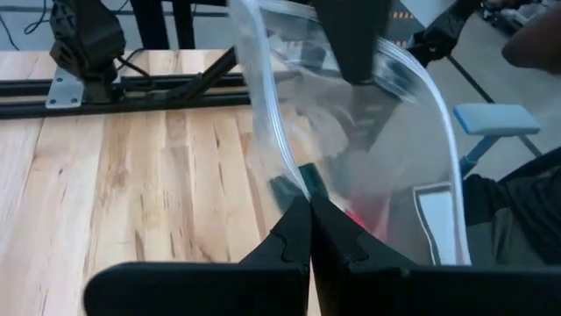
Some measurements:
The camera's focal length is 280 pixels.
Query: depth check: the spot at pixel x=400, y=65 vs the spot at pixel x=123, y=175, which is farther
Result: the spot at pixel x=123, y=175
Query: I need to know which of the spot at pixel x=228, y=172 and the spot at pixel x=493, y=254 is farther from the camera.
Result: the spot at pixel x=493, y=254
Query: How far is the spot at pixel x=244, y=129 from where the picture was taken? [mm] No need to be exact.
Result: 523 mm
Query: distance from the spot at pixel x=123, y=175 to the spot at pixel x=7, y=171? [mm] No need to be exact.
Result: 156 mm
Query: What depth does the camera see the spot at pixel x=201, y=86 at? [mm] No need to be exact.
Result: 504 mm
